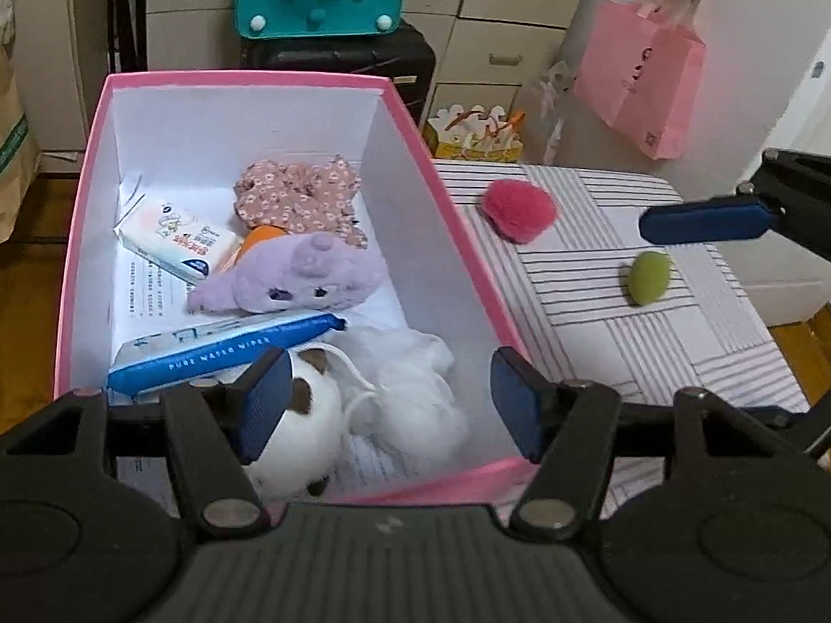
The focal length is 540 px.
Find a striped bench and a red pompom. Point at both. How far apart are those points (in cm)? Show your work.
Striped bench: pixel (668, 350), depth ≈ 40.6 cm
Red pompom: pixel (517, 210), depth ≈ 44.1 cm
Offset across the image ≈ 17.8 cm
Depth offset = 44.1 - 40.6 = 3.5 cm
Total distance = sqrt(offset across the image^2 + depth offset^2) = sqrt(17.8^2 + 3.5^2) = 18.1 cm
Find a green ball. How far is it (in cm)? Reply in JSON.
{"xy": [650, 278], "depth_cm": 42.4}
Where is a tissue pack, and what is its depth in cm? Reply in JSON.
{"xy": [178, 239], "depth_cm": 34.7}
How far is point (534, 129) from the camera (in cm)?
136.2
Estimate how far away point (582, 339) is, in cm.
39.7
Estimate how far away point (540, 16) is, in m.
1.25
